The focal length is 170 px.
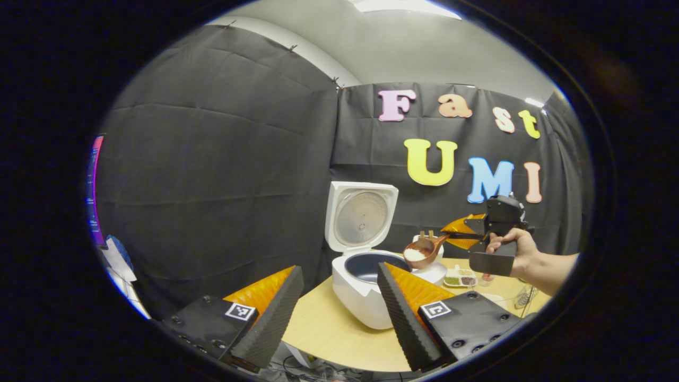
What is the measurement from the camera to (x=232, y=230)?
644mm

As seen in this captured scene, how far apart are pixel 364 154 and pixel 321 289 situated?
3.195ft

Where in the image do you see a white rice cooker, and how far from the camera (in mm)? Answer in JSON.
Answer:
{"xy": [360, 297], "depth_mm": 346}

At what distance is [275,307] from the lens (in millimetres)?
76

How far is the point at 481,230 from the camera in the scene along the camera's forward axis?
265 millimetres

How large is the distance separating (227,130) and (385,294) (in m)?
0.81

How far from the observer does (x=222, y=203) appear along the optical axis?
0.60 meters

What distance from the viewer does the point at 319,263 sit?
1144 millimetres

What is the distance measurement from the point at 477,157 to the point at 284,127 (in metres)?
1.21

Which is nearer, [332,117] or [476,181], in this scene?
[476,181]

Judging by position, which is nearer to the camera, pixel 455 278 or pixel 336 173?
pixel 455 278

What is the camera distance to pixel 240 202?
68.1 centimetres

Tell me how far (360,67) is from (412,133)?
2485mm

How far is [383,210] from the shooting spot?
59.0cm

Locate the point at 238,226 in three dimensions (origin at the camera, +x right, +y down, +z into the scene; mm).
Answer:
(-472, 174, 675)

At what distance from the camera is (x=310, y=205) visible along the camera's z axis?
1.08 meters

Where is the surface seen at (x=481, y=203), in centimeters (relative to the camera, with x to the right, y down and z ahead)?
(87.5, 6.8, 77.7)

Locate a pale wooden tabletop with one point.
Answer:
[329, 329]

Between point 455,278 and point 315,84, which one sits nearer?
point 455,278
